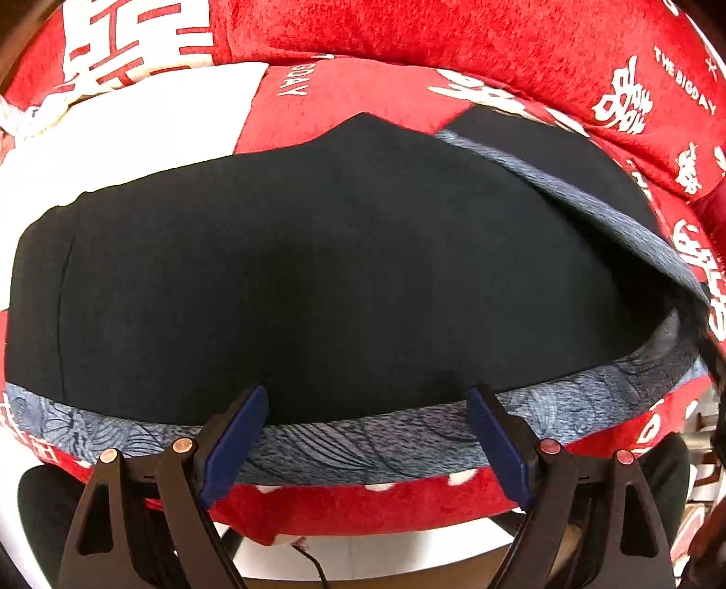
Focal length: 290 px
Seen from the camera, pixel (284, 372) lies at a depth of twelve centimetres.
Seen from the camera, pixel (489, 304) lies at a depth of fourteen centimetres.
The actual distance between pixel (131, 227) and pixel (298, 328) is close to thirteen centimetres.
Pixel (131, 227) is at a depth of thirteen centimetres.
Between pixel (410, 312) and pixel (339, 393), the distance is five centimetres.
